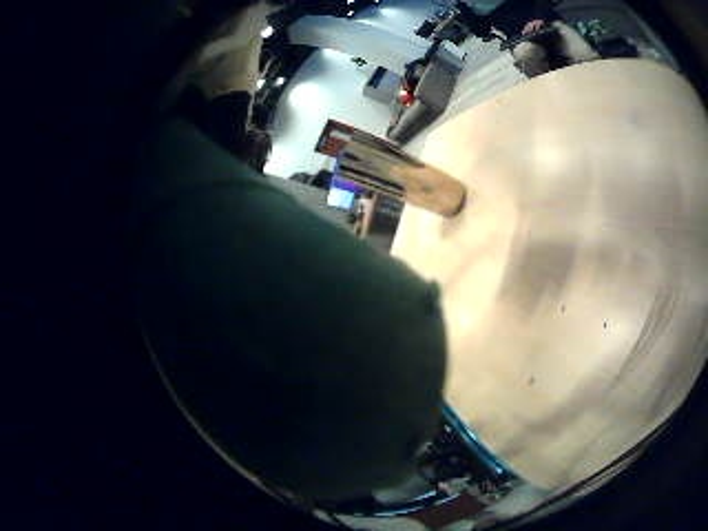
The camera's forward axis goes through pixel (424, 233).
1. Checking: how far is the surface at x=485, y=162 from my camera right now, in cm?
35.4 cm
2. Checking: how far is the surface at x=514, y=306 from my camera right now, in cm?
22.2 cm
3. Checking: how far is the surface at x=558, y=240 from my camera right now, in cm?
19.2 cm
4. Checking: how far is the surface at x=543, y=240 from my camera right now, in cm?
21.2 cm
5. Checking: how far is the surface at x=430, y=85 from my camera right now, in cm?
204.6 cm
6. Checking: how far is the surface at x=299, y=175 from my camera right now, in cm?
224.4 cm
